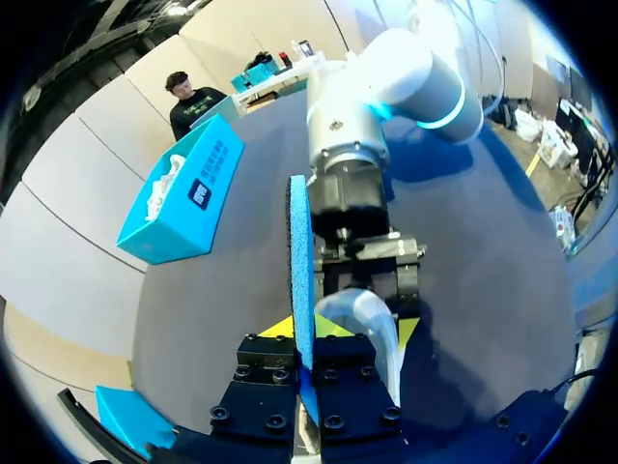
Q1. The spot at pixel x=155, y=144 is how far from the spot at pixel x=427, y=209, in cm?
A1. Roughly 246.2cm

Q2. What's the spatial distance between the spot at pixel x=411, y=142 and the spot at pixel x=168, y=114, in cm?
A2. Roughly 256.8cm

Q3. The spot at pixel x=155, y=144 farther than the spot at pixel x=427, y=209 by, in cm?
A3. Roughly 134.8cm

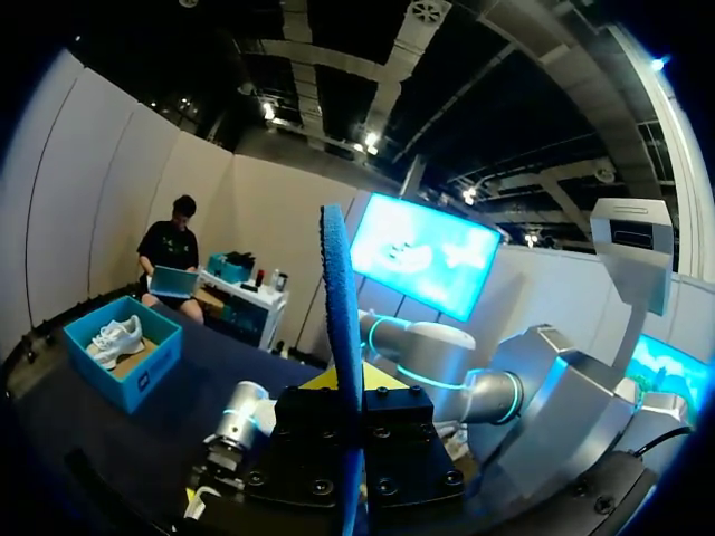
Q4. The spot at pixel x=284, y=241 is how far from the spot at pixel x=223, y=326, in cm?
A4. Roughly 104.3cm

Q5. What's the spatial distance between the spot at pixel x=177, y=317 and the spot at pixel x=522, y=170, in cm?
A5. Roughly 568.1cm

Q6. The spot at pixel x=522, y=170 farther than the spot at pixel x=284, y=241 by, in cm?
A6. Roughly 134.6cm

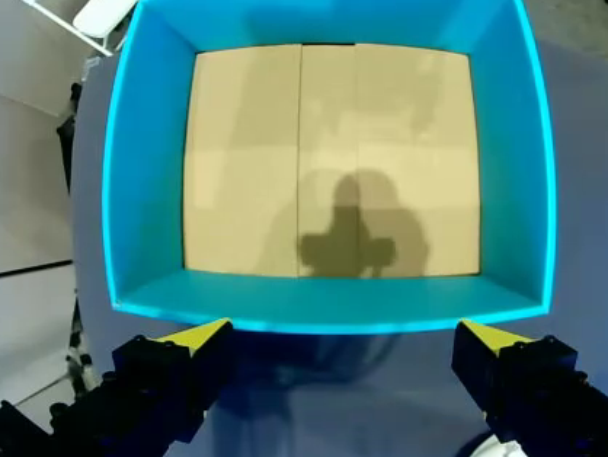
Q7. The spot at pixel x=224, y=13 is how far from the spot at pixel x=479, y=414, in cm?
A7. Roughly 60.8cm

Q8. What's the spatial distance between the spot at pixel x=233, y=187 and the spot at pixel x=85, y=261, in cm?
A8. Roughly 29.1cm

